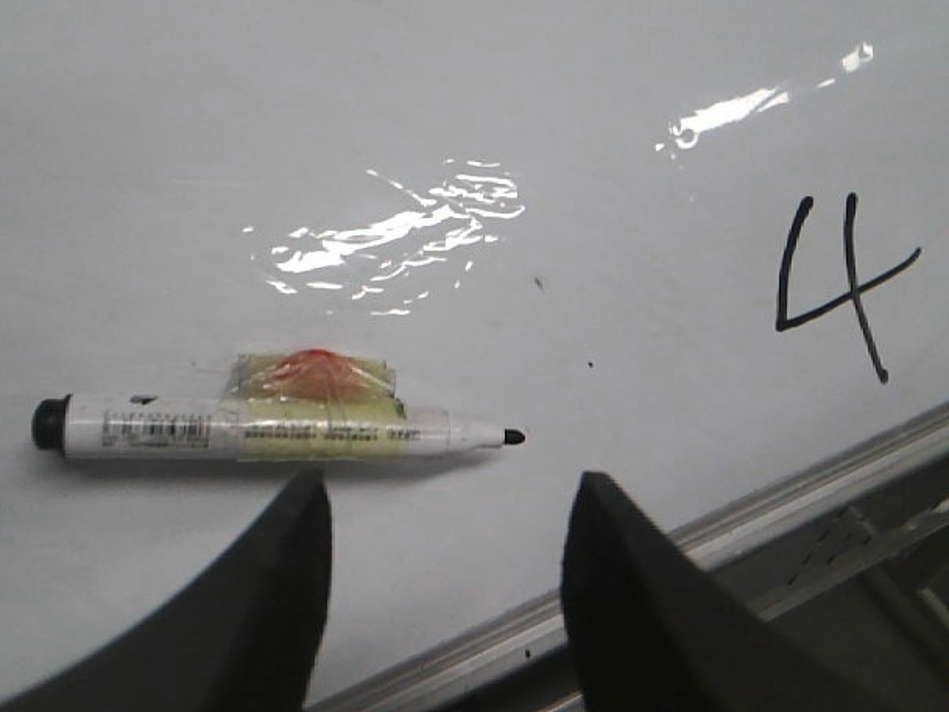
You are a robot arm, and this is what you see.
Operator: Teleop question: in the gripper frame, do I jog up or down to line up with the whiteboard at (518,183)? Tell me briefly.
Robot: Move up.
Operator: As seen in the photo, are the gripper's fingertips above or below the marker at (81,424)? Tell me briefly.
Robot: The gripper's fingertips appear below the marker at (81,424) in the photo.
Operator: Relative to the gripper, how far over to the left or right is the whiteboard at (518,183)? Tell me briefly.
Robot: Estimate: 0.9 inches to the right.
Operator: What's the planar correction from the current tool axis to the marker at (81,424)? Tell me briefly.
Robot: Go 3.5 inches to the left and 0.9 inches down.
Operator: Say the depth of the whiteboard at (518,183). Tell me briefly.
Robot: 9.5 inches or so.
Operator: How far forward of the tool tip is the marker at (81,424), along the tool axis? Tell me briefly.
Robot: The marker at (81,424) is 2.8 inches ahead.
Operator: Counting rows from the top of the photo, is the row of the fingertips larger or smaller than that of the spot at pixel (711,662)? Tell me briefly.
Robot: The row number is smaller for the fingertips.
